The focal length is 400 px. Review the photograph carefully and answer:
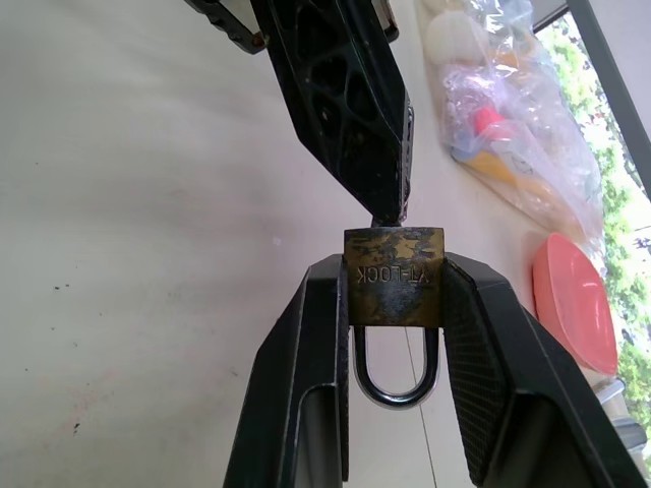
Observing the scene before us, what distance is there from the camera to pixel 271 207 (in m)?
0.221

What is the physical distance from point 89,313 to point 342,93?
0.123m

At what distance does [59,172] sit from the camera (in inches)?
6.25

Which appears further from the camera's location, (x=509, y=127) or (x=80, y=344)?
(x=509, y=127)

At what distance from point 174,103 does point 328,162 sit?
136 millimetres

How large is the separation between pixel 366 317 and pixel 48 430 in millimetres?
113

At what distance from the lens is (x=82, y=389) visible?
139mm

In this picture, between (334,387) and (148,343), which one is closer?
(334,387)

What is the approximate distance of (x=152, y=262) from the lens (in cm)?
17.0

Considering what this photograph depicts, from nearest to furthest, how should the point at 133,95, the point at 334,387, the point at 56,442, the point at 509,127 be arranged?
the point at 334,387, the point at 56,442, the point at 133,95, the point at 509,127

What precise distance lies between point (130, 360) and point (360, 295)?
105 mm

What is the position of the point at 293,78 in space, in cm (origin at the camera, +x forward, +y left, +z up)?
(9.8, 0.6, 4.0)

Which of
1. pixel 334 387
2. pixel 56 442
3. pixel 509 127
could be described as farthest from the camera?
pixel 509 127

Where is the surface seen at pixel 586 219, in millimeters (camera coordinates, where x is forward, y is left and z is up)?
(493, -331, 31)

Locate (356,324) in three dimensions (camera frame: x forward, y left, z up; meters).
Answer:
(0.095, -0.009, -0.019)

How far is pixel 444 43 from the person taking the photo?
46.7 centimetres

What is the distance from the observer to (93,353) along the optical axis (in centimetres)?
14.4

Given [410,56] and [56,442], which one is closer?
[56,442]

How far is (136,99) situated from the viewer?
0.194 metres

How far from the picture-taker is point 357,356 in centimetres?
10.4

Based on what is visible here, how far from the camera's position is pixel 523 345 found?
6.2 centimetres

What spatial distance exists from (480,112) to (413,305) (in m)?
0.406

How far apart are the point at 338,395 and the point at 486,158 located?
414 millimetres
